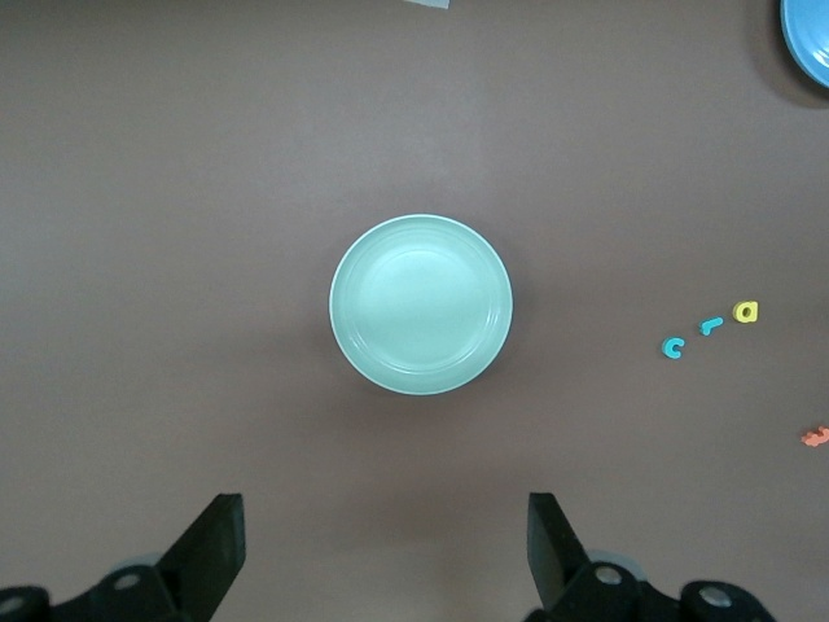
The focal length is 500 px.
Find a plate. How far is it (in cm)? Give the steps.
Location: (421, 292)
Endpoints: (357, 241), (485, 369)
Span in pixels = √((485 − 357)² + (369 − 241)²) = 181 px
Physical span ≈ 19.8 cm
Distance from the camera = focal length × physical span / span in pixels = 500 × 19.8 / 181 = 54.7 cm
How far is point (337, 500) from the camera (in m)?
0.602
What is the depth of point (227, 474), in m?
0.591
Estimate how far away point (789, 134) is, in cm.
55.0
